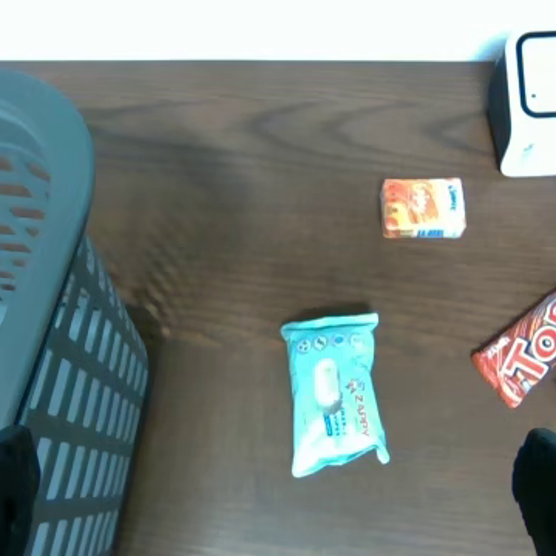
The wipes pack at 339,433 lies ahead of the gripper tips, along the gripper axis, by 22.9 cm.
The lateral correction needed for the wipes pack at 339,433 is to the right.
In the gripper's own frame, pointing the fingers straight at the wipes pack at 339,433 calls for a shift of 5.3 cm to the right and 20.8 cm down.
